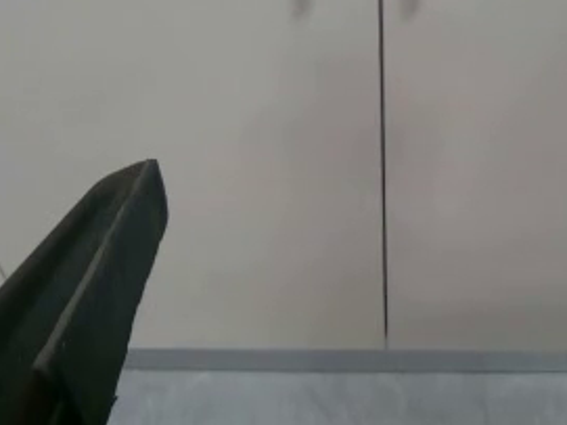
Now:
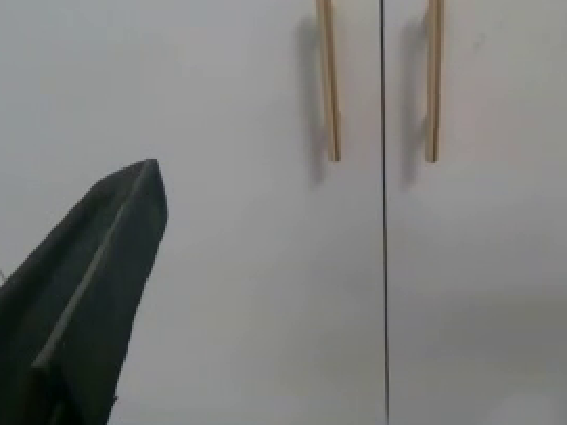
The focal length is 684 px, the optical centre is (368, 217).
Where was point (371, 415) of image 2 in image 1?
[367, 333]
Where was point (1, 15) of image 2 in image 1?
out of view
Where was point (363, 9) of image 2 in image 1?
out of view
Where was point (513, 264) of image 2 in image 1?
[533, 125]
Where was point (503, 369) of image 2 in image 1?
[518, 268]
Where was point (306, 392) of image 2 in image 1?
[293, 299]
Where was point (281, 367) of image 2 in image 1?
[263, 266]
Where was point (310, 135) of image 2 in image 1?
out of view
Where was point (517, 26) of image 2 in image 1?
out of view
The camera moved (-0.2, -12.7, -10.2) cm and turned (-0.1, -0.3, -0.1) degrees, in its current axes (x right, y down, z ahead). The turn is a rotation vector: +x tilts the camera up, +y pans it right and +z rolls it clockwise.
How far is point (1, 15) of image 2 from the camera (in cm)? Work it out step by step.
Same point in image 1: out of view, so can't triangulate
Depth ≈ 52.6 cm
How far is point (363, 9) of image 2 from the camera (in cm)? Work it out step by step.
Same point in image 1: out of view, so can't triangulate
Depth ≈ 51.3 cm
